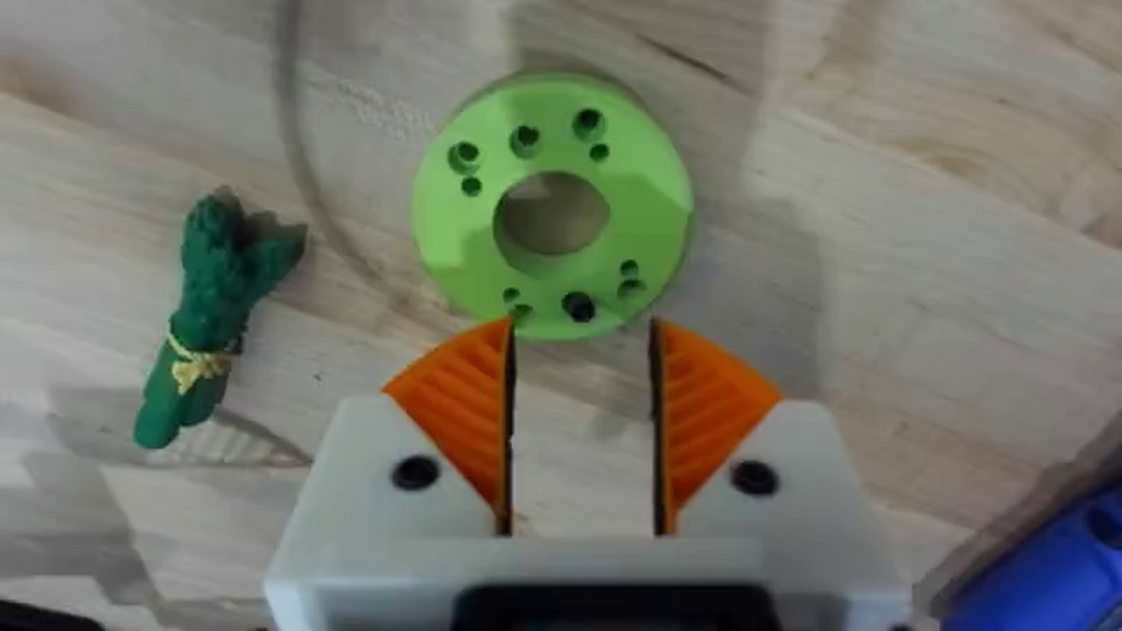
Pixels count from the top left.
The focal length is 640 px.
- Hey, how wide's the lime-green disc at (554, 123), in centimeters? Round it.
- 9 cm
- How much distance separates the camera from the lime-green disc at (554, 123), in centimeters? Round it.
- 18 cm
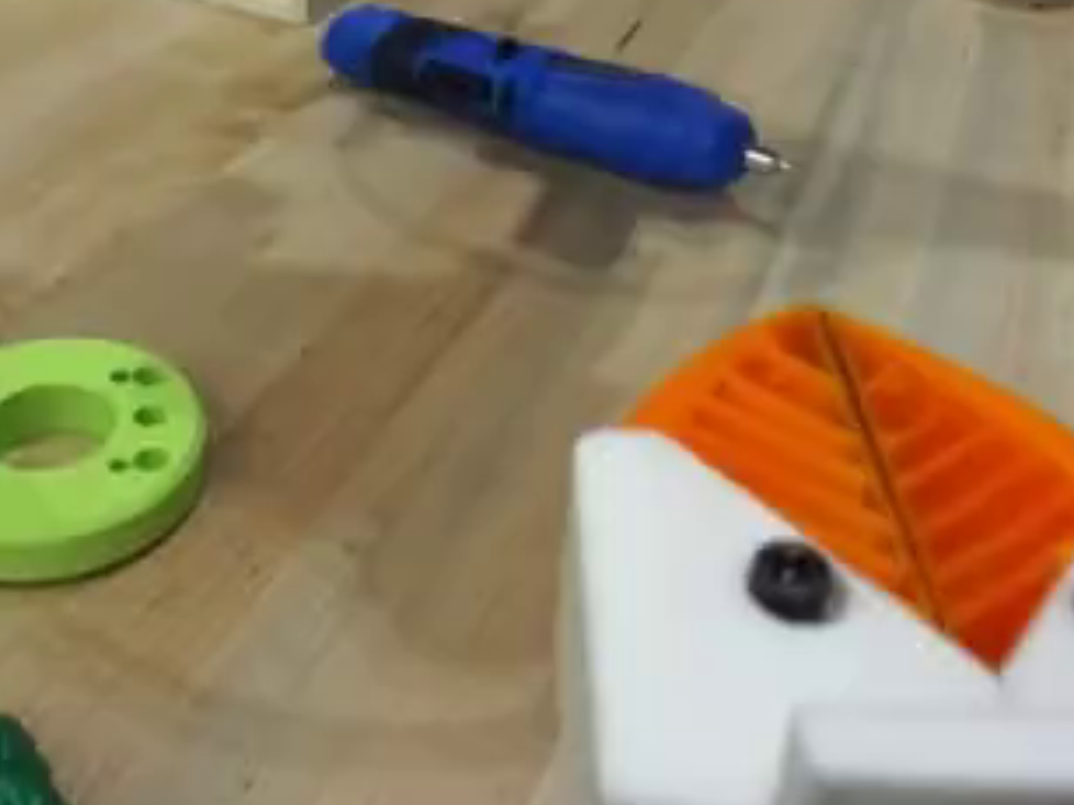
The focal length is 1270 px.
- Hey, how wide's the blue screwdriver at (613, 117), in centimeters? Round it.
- 4 cm
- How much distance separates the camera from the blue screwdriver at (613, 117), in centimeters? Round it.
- 54 cm
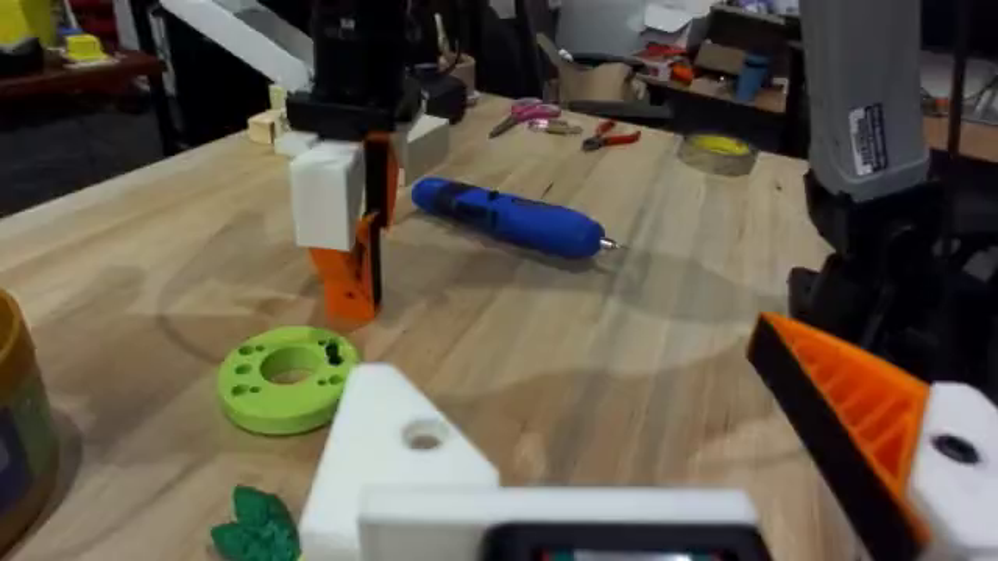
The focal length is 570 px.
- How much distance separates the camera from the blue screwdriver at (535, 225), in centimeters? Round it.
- 54 cm
